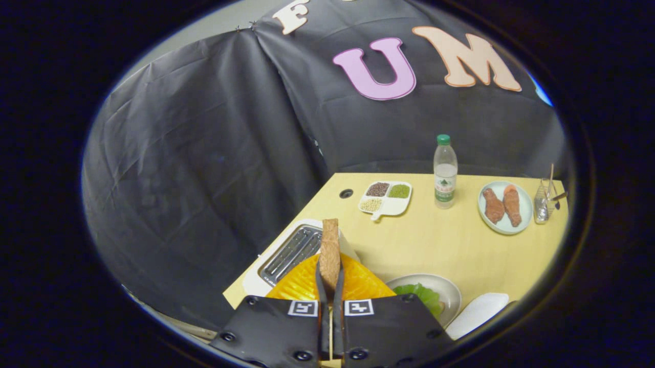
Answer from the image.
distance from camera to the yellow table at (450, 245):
304 millimetres
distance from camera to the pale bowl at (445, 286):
210 millimetres
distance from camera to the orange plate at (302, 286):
84 millimetres
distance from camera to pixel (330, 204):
619 millimetres
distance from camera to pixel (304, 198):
883 millimetres
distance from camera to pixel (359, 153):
755 millimetres
